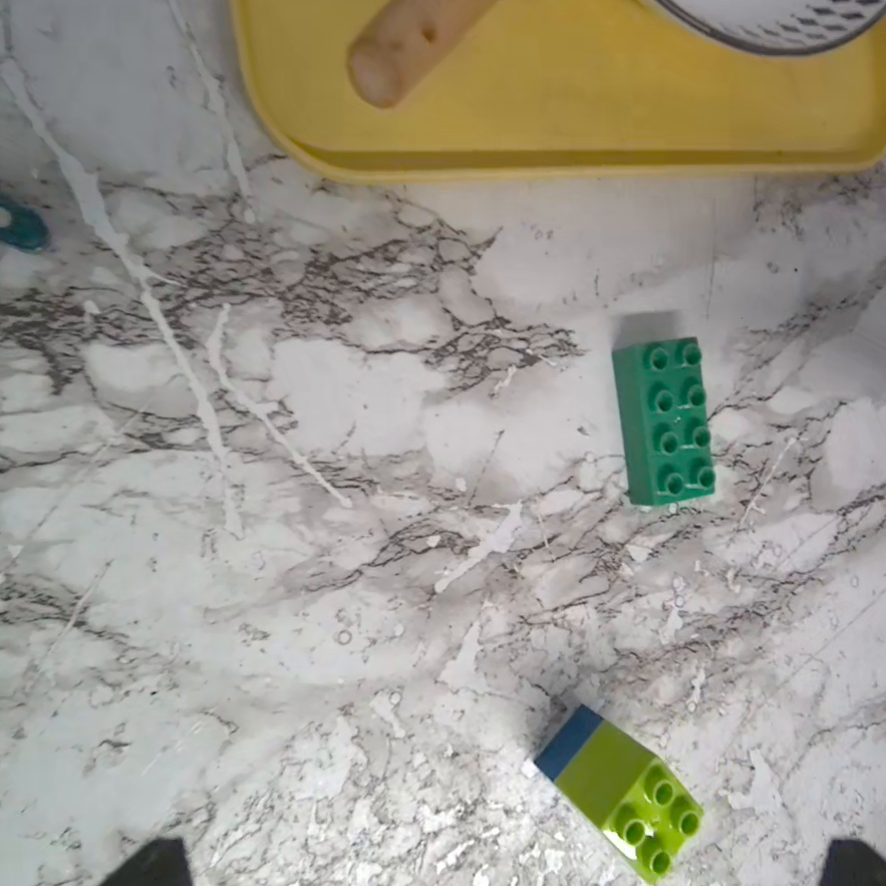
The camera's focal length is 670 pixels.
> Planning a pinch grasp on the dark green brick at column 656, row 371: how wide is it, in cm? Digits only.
3.5
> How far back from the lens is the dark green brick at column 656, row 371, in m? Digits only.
0.268
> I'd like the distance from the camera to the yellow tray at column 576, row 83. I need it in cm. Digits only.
27.1
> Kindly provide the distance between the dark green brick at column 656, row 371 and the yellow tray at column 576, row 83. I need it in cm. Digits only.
11.4
